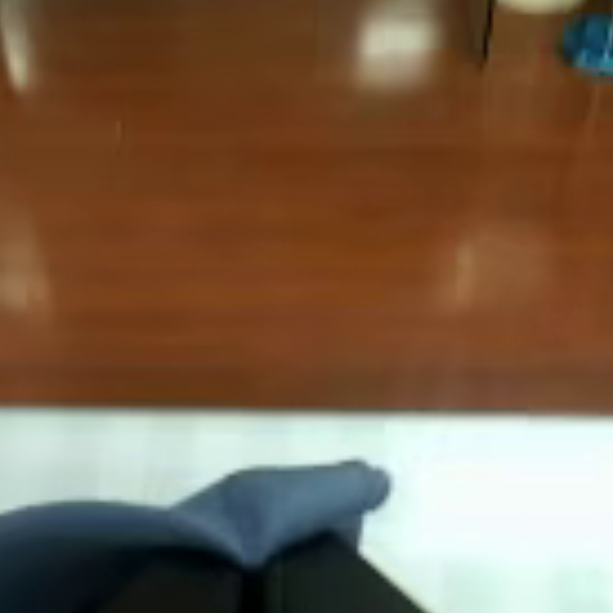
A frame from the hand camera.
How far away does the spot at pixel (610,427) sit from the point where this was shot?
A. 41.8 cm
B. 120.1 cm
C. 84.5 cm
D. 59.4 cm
C. 84.5 cm
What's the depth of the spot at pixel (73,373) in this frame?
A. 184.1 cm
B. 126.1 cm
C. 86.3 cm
C. 86.3 cm
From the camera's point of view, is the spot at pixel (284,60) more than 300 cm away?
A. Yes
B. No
B. No
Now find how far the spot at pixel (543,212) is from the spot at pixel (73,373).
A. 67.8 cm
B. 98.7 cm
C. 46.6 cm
C. 46.6 cm
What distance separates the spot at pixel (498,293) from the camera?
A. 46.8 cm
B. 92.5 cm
B. 92.5 cm
